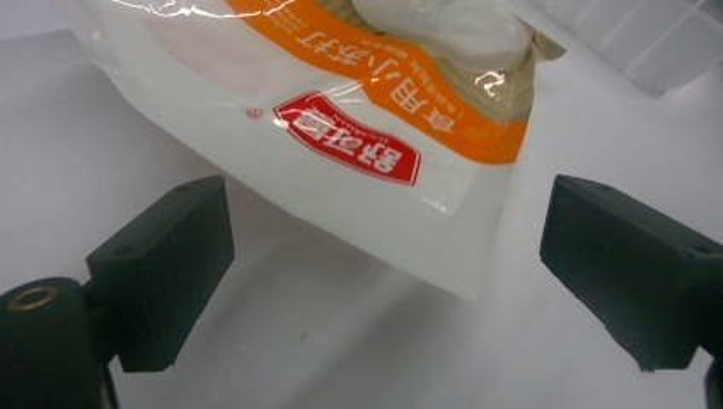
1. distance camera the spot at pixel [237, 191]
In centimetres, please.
12.8 cm
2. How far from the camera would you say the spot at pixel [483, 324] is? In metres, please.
0.128 m
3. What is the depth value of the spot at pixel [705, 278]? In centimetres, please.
6.1 cm
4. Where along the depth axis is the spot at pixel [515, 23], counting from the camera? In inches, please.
7.4 in
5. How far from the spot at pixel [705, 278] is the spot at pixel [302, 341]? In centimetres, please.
9.1 cm
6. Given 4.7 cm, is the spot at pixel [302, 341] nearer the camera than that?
no
